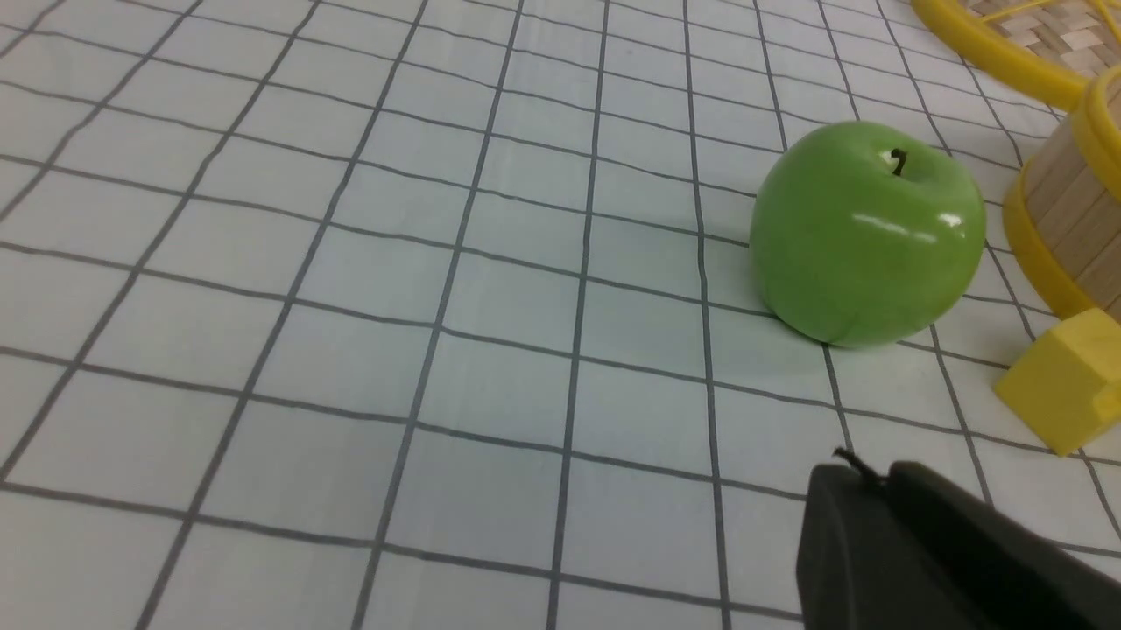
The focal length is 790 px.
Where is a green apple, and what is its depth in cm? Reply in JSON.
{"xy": [870, 206], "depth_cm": 25.9}
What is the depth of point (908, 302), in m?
0.269
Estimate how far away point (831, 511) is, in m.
0.104
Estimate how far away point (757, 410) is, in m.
0.274
